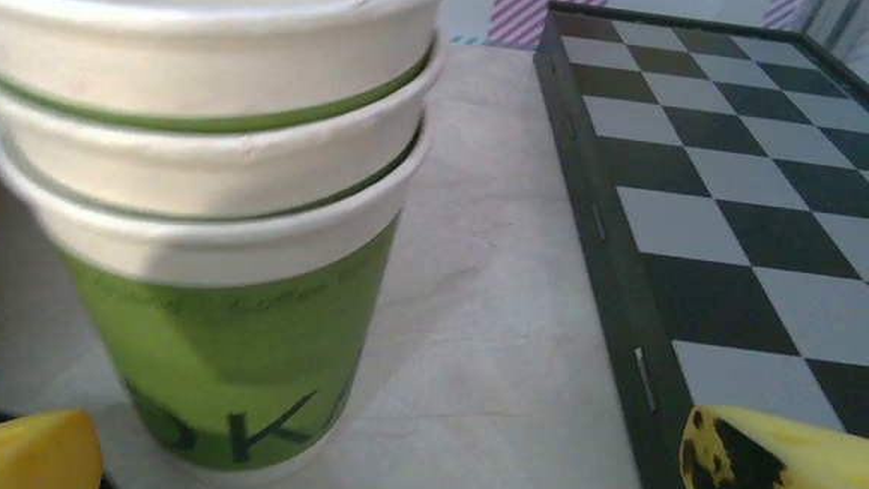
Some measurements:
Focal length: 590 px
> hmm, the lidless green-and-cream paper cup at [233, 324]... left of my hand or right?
Easy: left.
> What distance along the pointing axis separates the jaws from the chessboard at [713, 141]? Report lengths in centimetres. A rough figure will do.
Estimated 20 cm.
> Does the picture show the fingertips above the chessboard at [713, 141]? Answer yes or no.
No.
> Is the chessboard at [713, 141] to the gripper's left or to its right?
Right for the chessboard at [713, 141].
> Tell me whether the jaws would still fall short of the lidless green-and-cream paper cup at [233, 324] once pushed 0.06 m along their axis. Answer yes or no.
no
